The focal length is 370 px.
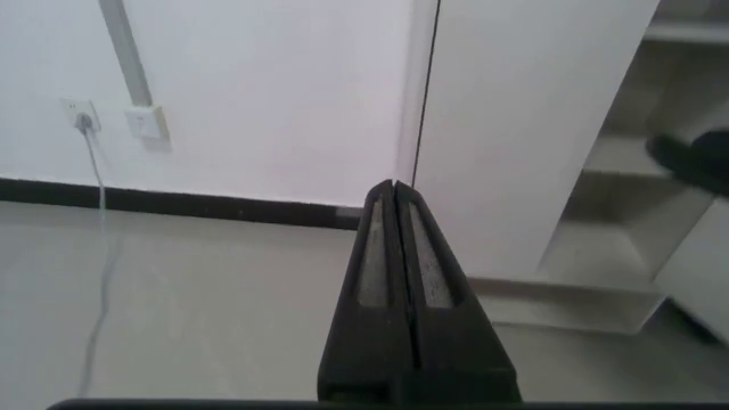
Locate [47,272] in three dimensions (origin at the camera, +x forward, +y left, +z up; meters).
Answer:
(0.669, 0.572, -0.119)

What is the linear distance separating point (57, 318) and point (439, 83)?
698mm

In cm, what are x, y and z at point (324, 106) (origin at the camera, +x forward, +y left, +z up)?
(65.0, 6.6, 17.7)

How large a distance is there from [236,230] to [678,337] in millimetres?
862

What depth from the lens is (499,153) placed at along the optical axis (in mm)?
451

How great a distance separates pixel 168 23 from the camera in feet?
1.94

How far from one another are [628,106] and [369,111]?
17.33 inches

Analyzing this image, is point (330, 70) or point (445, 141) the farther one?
point (330, 70)

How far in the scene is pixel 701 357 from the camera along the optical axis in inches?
25.38

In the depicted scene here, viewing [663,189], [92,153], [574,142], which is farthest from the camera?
[92,153]

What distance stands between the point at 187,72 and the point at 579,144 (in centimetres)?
60.8

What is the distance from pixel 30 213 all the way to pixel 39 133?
0.18 m

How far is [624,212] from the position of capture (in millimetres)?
653

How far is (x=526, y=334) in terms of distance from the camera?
650mm

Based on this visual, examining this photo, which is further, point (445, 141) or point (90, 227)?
point (90, 227)

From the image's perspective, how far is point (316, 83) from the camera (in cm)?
63.0

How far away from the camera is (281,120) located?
0.67 m

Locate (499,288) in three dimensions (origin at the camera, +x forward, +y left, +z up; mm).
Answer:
(703, -262, -154)

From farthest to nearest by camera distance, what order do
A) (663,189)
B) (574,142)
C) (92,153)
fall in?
(92,153) → (663,189) → (574,142)

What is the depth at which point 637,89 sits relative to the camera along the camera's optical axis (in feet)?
1.97

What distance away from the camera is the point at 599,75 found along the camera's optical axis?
0.39m

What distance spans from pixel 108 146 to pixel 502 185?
0.71m

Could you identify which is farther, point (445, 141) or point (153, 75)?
point (153, 75)
